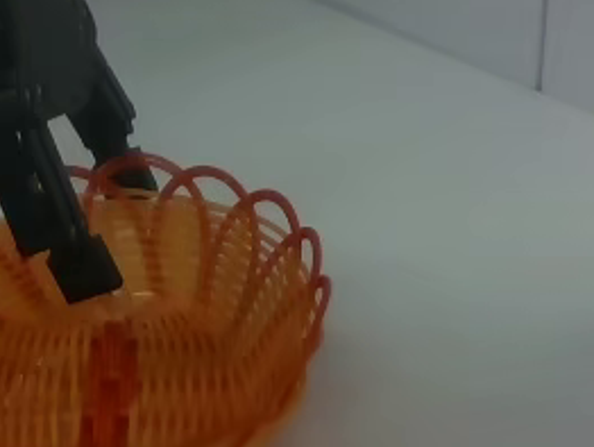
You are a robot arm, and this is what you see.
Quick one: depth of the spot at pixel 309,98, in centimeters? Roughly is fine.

68 cm

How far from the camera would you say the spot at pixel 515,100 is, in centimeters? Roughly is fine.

66 cm

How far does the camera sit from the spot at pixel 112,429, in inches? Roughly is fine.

15 in

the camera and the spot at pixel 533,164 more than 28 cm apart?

yes

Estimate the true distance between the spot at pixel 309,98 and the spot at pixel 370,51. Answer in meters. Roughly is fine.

0.07 m

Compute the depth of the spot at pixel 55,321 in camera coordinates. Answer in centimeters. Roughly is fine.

44 cm

